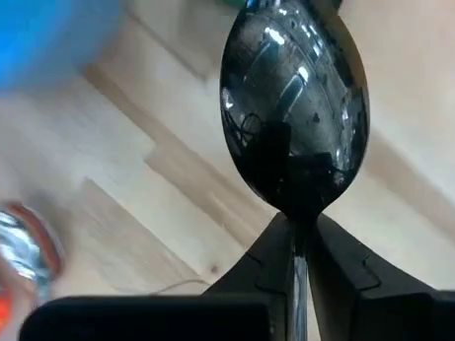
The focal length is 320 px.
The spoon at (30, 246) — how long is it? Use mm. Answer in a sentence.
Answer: Along its longest axis, the spoon at (30, 246) measures 54 mm.
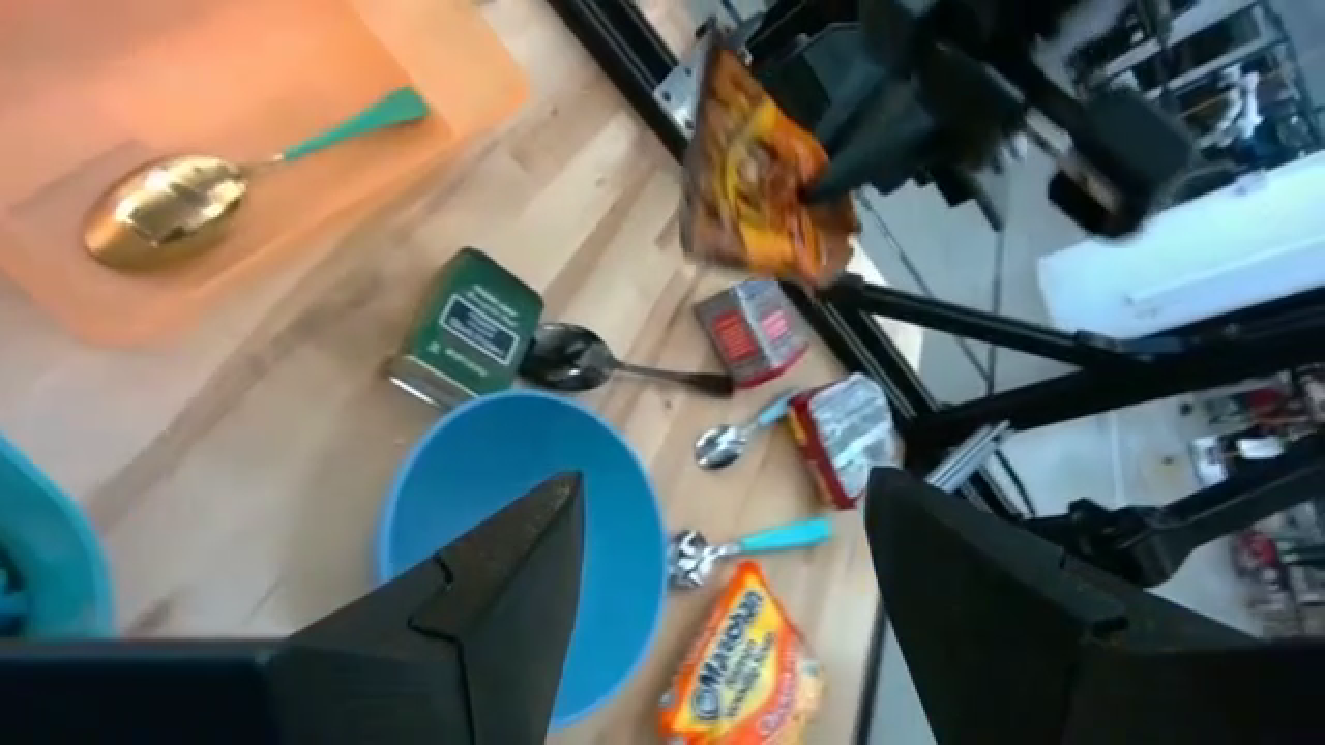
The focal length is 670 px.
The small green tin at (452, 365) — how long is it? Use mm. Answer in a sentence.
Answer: Along its longest axis, the small green tin at (452, 365) measures 86 mm.
